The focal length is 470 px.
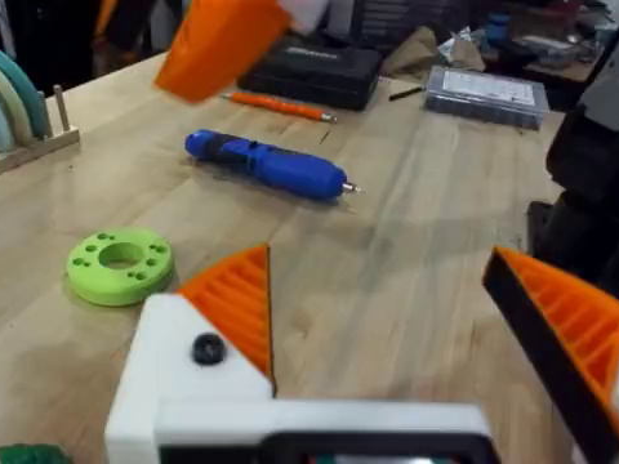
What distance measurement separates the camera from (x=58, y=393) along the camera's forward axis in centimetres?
30.3

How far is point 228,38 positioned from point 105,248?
0.291 metres

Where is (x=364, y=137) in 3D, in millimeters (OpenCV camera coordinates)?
(81, -142, 713)

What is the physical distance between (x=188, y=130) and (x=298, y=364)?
42.6cm

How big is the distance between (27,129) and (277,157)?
292 millimetres

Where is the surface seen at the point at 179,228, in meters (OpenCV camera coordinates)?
(-0.132, -0.003, 0.470)

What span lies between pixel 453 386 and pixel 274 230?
227 millimetres

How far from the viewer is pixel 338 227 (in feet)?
1.667

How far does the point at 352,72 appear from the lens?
2.545ft

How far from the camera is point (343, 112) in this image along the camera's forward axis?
2.565 ft

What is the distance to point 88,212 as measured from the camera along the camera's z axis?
18.64 inches

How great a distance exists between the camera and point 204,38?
0.545 ft

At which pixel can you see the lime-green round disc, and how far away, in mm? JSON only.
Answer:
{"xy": [121, 263], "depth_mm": 409}

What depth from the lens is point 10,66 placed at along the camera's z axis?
0.510 meters

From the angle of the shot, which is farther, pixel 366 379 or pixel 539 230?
pixel 539 230

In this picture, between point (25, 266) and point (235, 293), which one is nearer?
point (235, 293)

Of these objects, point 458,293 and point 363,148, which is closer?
point 458,293

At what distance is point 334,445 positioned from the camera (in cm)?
10.5
